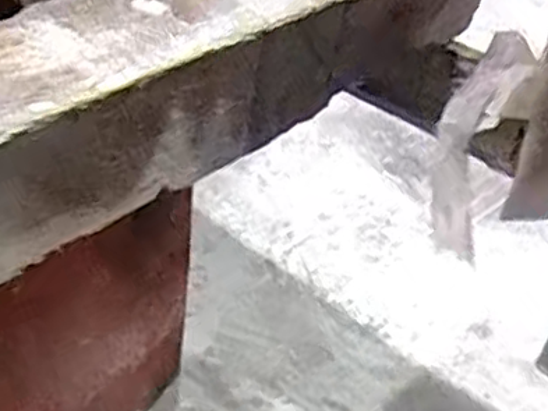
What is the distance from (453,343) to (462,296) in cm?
8.9

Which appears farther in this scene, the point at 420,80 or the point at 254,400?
the point at 254,400

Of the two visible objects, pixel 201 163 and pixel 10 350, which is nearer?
pixel 201 163

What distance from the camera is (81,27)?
0.435m

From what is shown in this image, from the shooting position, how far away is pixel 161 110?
1.403ft

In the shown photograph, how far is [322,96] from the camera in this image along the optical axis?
1.854 ft

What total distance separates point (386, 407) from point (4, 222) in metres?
0.794

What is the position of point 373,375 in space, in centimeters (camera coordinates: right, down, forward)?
(13.0, 22.6, 111.7)

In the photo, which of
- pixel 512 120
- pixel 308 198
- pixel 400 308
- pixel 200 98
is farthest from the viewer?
pixel 308 198

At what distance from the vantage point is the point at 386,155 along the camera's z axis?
1.488 m

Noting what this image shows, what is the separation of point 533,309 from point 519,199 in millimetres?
601

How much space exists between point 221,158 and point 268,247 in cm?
79.1

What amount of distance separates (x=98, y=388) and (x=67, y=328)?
0.444ft

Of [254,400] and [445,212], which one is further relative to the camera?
[254,400]

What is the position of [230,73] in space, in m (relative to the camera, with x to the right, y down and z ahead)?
(-0.025, -0.075, 0.462)

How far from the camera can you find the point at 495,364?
1154mm

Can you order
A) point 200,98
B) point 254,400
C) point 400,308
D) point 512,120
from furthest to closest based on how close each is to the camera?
point 400,308 → point 254,400 → point 512,120 → point 200,98

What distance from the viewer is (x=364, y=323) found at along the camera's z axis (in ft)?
3.895

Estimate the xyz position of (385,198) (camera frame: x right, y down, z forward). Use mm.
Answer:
(188, -13, 1411)

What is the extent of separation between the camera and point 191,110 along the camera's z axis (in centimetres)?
45.0

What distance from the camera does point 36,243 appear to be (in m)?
0.409

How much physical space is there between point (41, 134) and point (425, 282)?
3.153ft

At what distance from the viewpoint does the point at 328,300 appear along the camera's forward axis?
1218mm
